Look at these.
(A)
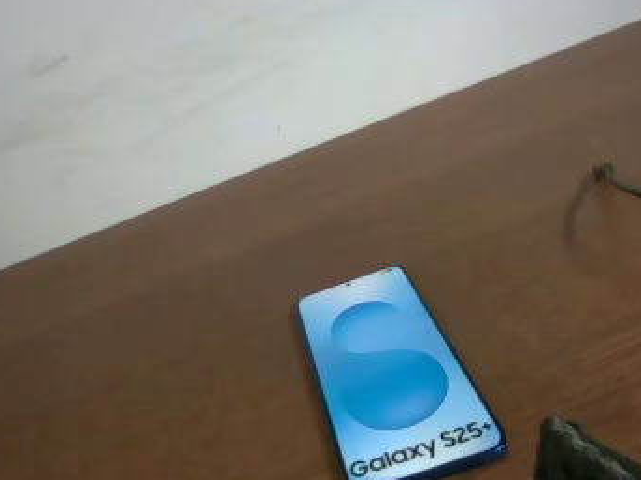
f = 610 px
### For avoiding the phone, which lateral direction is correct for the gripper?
Left.

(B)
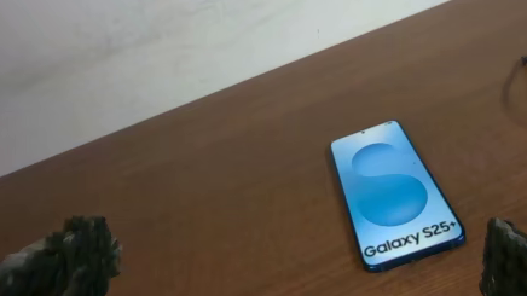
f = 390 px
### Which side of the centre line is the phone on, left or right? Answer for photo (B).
Right.

